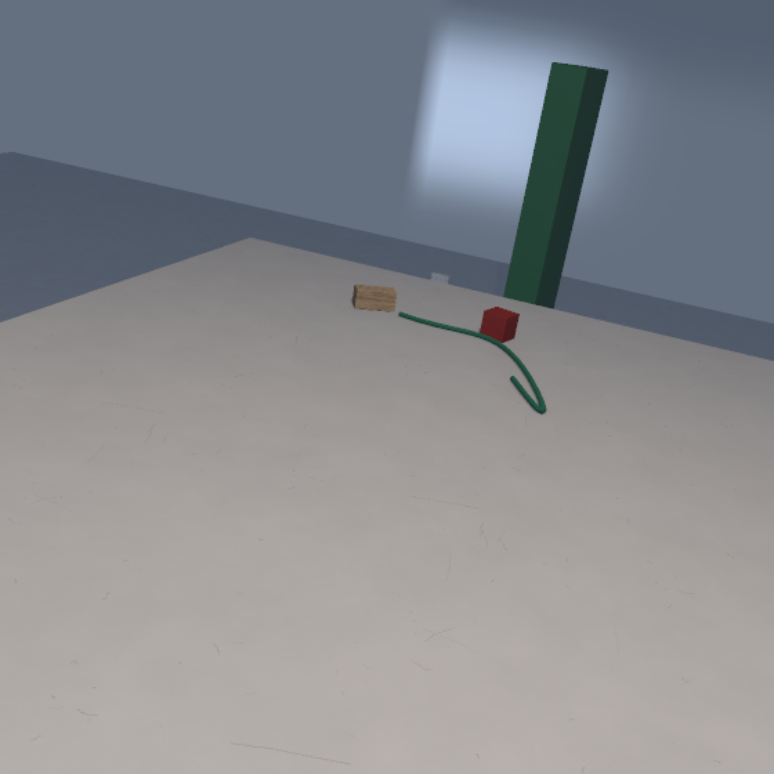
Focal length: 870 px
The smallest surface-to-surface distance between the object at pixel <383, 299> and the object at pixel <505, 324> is 12 cm.
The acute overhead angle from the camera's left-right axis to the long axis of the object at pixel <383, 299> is 12 degrees.
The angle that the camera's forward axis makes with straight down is 68 degrees.
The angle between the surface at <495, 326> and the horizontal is 90 degrees.
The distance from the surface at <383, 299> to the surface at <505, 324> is 17 cm.
